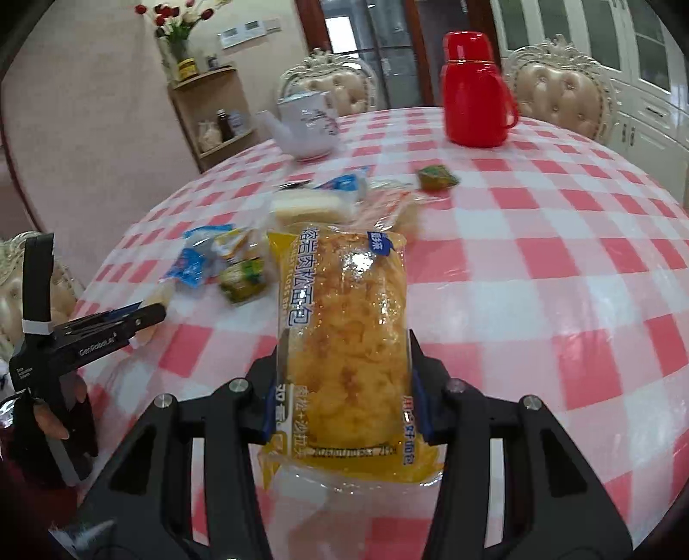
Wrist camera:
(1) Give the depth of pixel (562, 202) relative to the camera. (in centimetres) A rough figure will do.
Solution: That's 24 cm.
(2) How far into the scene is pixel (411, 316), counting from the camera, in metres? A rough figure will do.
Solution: Roughly 0.18 m from the viewpoint.
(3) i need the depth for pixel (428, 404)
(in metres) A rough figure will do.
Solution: About 0.07 m from the camera.
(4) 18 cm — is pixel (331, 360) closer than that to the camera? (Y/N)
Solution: Y.
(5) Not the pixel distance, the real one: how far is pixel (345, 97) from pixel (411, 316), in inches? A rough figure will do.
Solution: ~52 in
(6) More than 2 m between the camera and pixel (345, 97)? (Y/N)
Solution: N.
